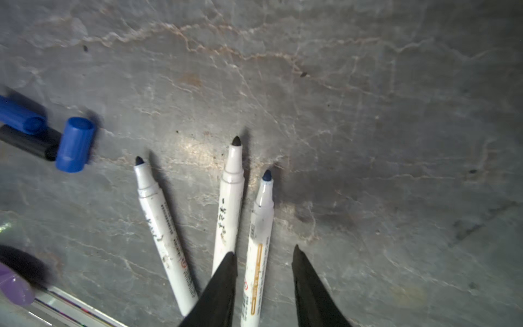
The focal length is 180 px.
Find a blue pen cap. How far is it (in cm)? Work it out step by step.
Position in the image: (79, 132)
Edges: (67, 172), (82, 117)
Apparent span = √((82 − 67)² + (172 − 117)²) = 57 px
Actual span ≈ 3.6 cm
Depth = focal length × actual span / apparent span = 180 × 3.6 / 57 = 11.4 cm
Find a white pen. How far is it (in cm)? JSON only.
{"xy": [153, 202], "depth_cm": 11.6}
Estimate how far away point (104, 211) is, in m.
0.143
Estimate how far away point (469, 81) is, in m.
0.078
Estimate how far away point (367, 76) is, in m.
0.084
